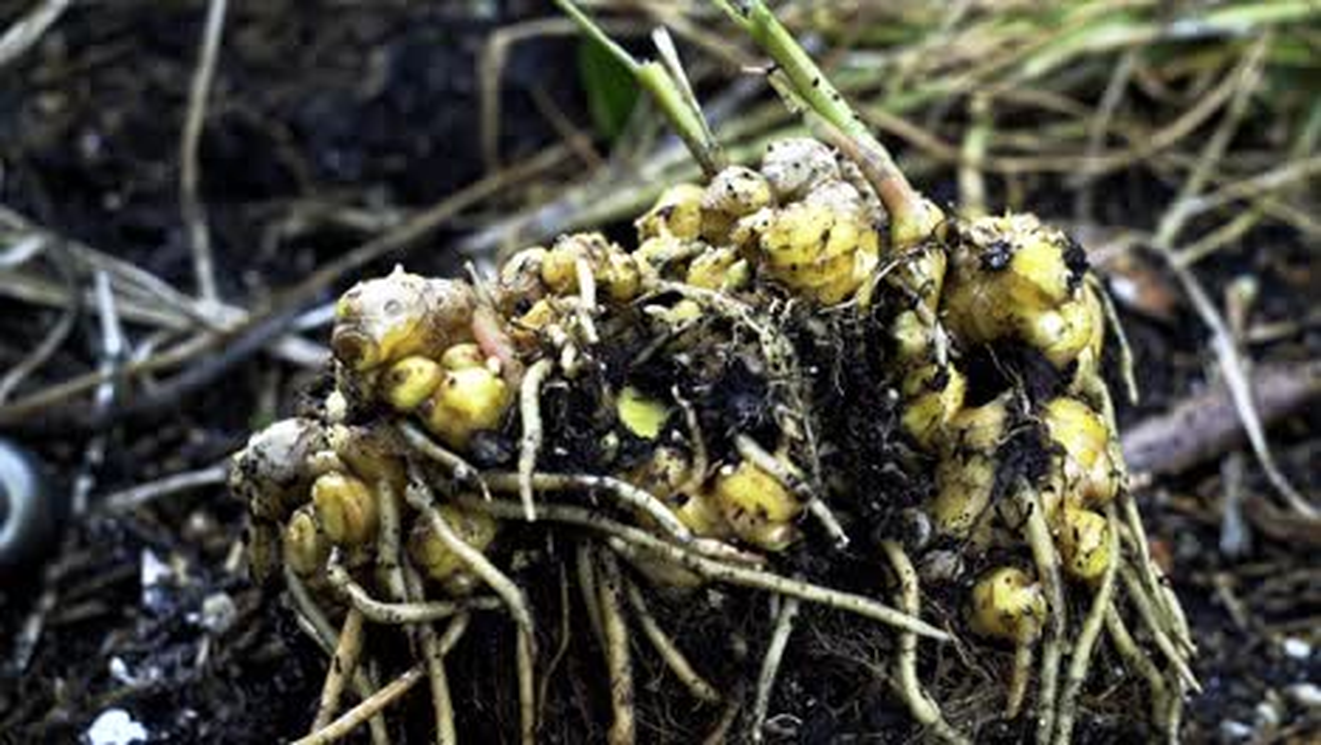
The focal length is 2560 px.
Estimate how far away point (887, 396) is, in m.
0.54
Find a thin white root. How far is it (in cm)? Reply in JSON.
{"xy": [712, 568], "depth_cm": 52.1}
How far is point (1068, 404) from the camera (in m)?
0.56
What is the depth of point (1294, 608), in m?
0.69
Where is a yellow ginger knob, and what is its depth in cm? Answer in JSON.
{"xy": [1023, 289], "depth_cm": 54.4}
